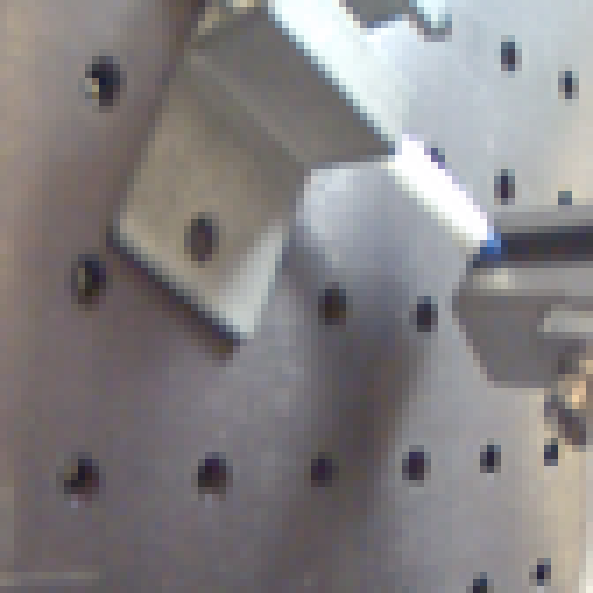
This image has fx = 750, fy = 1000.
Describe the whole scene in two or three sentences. A blurry close-up shows a grey metal surface dotted with rows of dark round holes. A bent, silvery metal piece stands out in the upper left, and another grey metal part juts in from the right edge. Soft shadows fall across the surface between them.
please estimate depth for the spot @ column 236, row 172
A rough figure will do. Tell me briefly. The spot @ column 236, row 172 sits about 0.13 meters away.
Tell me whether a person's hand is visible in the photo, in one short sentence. No, there is no hand visible in the photo.
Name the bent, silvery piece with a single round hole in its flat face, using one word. Bracket
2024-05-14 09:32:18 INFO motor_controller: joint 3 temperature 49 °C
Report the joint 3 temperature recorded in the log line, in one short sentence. The joint 3 temperature was 49 °C.
